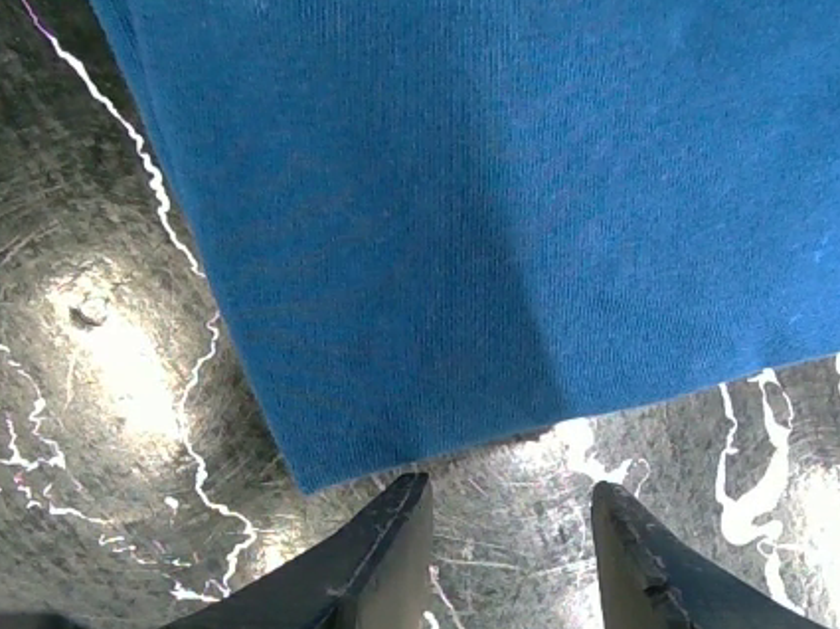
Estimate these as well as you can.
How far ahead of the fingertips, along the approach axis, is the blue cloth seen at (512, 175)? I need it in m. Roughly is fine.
0.04
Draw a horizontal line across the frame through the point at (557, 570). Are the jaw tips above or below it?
above
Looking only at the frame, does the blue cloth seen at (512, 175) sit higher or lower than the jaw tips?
higher
